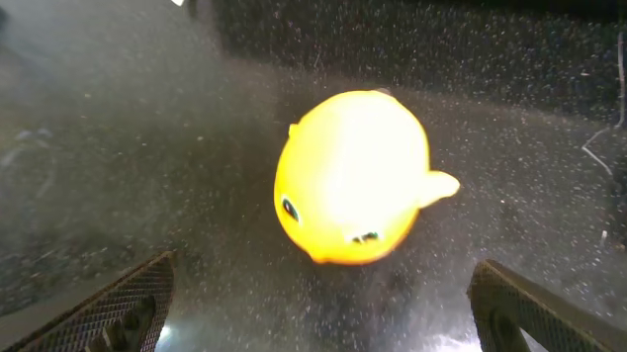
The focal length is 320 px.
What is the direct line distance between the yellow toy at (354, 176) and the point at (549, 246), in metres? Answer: Roughly 0.184 m
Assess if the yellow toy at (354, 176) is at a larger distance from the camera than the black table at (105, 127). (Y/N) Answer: N
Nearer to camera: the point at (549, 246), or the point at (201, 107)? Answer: The point at (549, 246)
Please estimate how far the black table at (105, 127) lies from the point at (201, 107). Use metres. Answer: Roughly 0.099 m
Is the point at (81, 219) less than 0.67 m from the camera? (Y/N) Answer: Y
